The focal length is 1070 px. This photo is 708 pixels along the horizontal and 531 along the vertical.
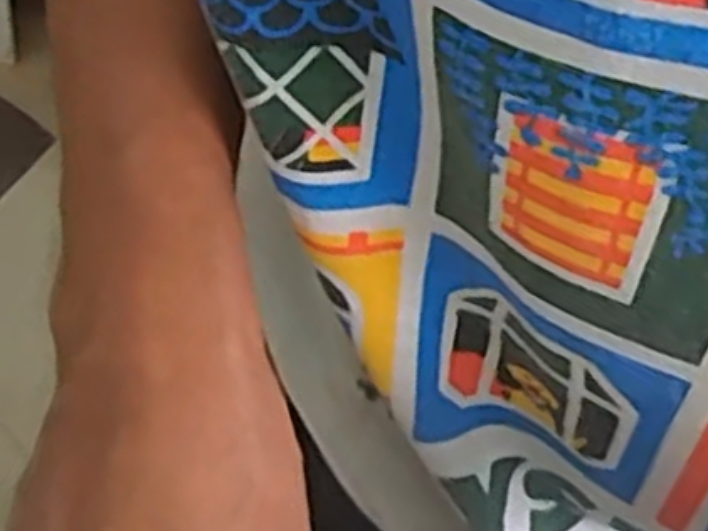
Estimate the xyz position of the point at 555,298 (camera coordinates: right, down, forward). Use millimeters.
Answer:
(50, 8, 276)

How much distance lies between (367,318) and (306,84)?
76 millimetres

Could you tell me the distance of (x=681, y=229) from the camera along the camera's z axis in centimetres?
23.8

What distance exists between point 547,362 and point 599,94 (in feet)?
0.344

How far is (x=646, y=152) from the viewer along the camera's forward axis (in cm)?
22.5

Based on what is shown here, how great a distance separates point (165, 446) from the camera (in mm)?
267

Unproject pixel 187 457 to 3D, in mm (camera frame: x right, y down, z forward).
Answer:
(-41, 47, 267)

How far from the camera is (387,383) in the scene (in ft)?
1.070

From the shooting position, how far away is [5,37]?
2012 millimetres

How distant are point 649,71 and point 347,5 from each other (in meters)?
0.082

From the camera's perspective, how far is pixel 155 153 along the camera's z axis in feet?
0.907

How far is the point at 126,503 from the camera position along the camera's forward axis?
0.876ft

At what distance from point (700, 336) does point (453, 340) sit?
8.5 centimetres

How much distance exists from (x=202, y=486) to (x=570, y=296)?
102 millimetres

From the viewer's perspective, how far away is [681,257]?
0.245 m

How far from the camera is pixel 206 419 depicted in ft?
0.883

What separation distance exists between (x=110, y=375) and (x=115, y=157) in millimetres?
58

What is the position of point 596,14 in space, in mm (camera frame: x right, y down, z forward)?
(45, -47, 201)
